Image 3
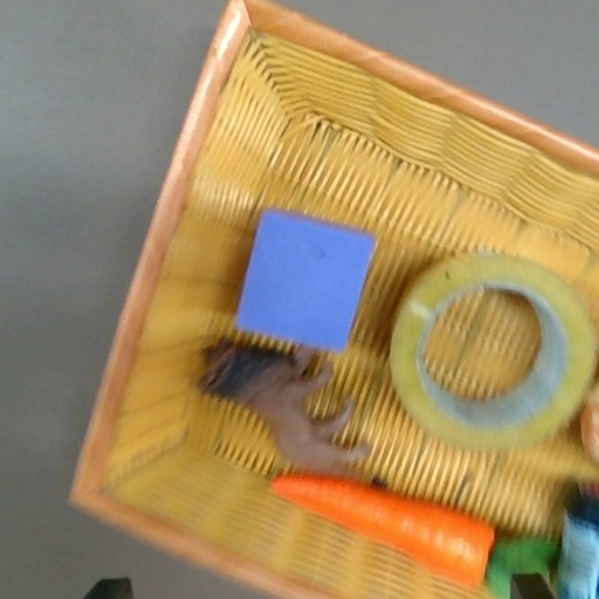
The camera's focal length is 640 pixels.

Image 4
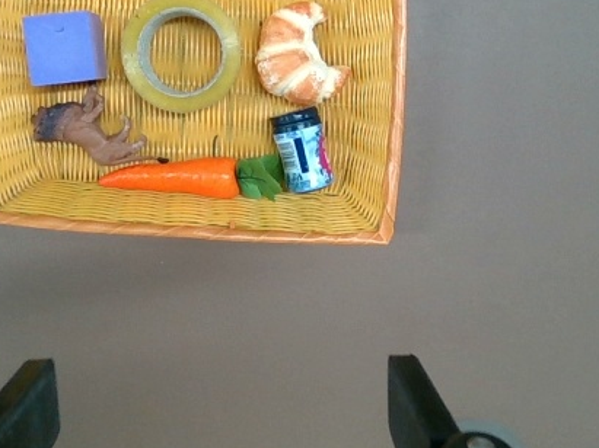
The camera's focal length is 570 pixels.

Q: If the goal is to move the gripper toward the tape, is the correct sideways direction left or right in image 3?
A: right
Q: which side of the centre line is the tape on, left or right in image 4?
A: left
